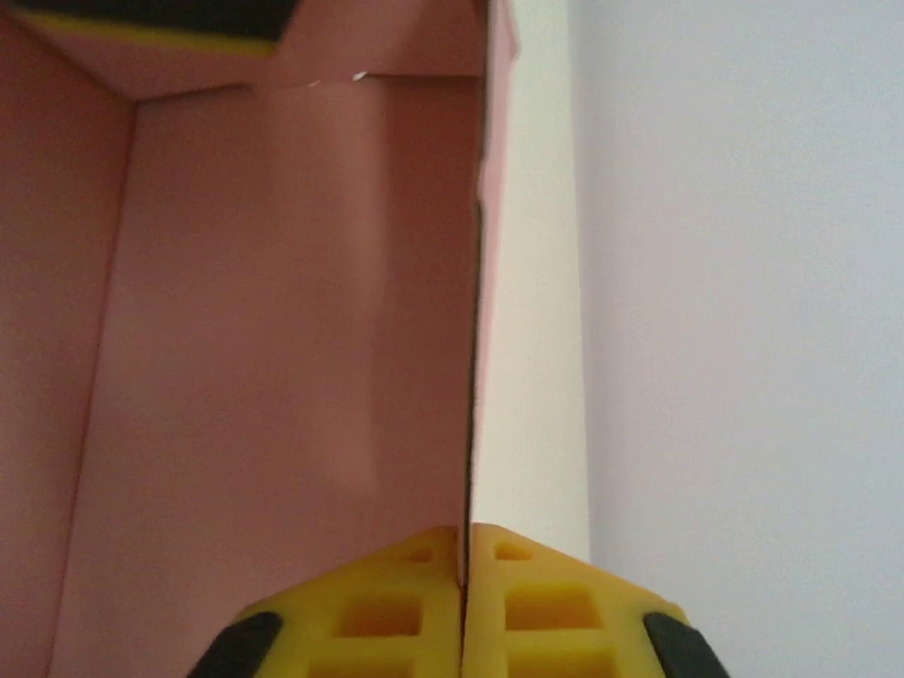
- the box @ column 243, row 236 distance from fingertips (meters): 0.09
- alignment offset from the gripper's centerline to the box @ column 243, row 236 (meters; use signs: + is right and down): [-0.05, -0.04]
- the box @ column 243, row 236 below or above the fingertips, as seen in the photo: above
